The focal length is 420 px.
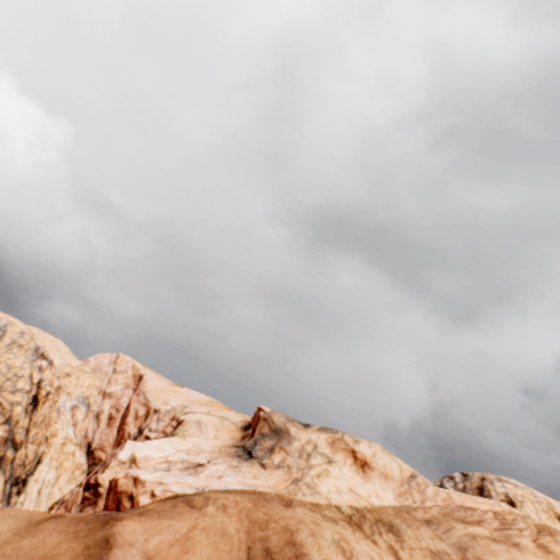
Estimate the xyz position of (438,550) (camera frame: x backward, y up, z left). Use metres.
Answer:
(-8.21, -5.55, -3.22)

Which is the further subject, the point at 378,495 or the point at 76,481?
the point at 76,481

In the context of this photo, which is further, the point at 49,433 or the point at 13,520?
the point at 49,433

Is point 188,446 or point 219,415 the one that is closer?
point 188,446

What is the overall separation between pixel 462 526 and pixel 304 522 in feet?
13.8

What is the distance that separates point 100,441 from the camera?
42082 mm

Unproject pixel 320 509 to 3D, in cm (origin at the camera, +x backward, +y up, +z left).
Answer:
(-933, -539, -93)

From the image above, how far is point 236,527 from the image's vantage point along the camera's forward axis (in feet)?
20.5

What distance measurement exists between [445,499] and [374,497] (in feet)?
21.7

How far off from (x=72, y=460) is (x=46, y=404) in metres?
7.82

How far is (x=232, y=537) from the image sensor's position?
594 cm

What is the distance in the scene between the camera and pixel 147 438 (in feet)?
126

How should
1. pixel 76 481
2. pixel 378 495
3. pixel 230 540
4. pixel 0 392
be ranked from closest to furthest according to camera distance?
1. pixel 230 540
2. pixel 0 392
3. pixel 378 495
4. pixel 76 481

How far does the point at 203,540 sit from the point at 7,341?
32.9 metres

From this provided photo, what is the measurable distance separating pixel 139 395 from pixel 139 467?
1263 centimetres

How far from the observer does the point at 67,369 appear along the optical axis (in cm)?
4716

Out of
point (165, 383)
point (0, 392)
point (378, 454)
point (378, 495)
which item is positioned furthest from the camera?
point (165, 383)

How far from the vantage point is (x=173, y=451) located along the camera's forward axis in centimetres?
3414

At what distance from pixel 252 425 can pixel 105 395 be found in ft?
61.3

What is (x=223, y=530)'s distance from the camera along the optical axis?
5979 mm

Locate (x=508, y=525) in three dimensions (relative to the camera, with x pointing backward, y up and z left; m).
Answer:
(-9.37, -5.70, -5.23)

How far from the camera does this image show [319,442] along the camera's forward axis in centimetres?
3696

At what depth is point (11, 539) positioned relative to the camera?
449 centimetres
